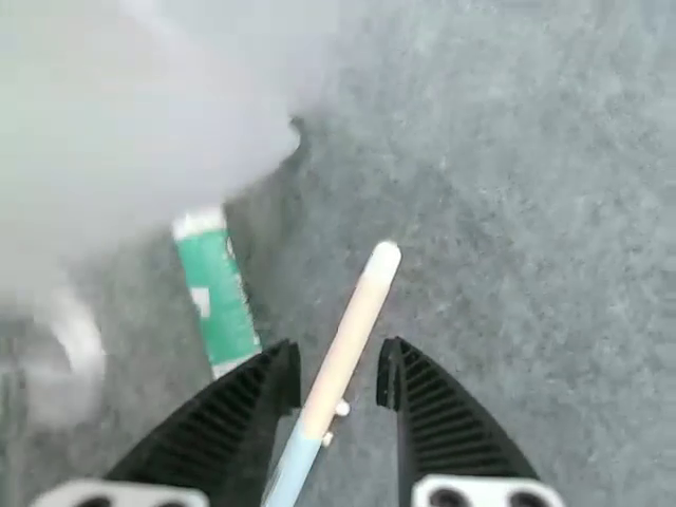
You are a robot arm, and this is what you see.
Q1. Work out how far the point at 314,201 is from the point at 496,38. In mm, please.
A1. 89

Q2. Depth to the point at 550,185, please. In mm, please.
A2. 183

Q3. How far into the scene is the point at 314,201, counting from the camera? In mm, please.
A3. 176

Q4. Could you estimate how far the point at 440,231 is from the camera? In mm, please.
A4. 181

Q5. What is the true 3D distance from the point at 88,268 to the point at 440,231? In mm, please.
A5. 128

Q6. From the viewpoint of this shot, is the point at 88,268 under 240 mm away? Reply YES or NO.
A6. YES.

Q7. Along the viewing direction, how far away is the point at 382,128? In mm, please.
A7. 175

